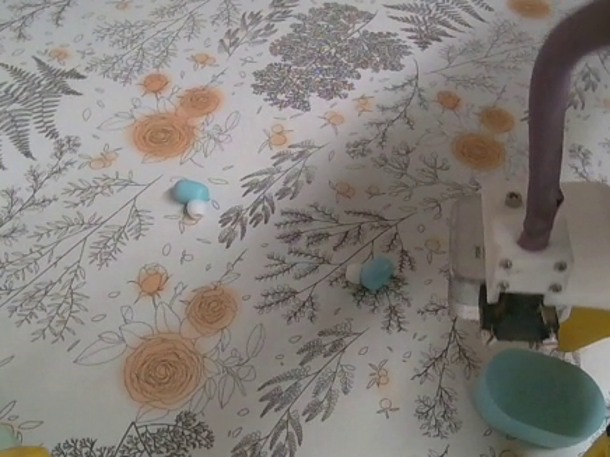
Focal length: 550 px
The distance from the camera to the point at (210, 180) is 35.6 centimeters.
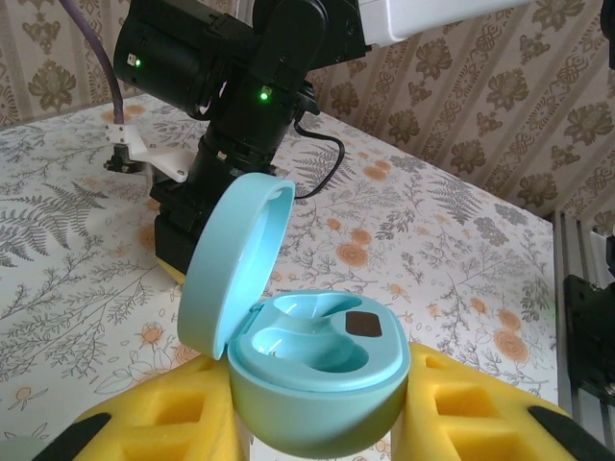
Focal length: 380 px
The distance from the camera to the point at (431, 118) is 73.1 centimeters.
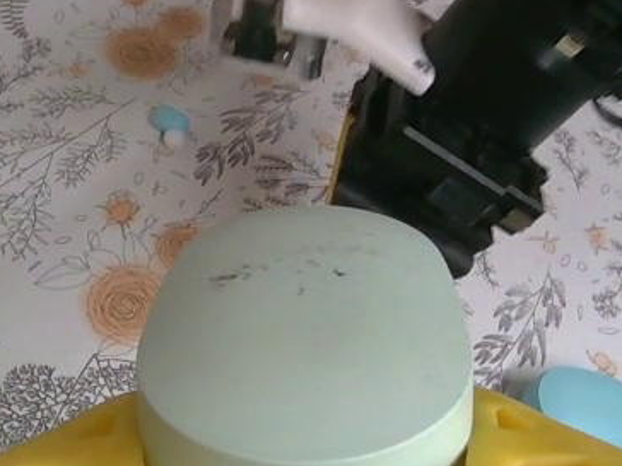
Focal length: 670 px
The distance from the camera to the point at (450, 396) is 7.0 centimeters.
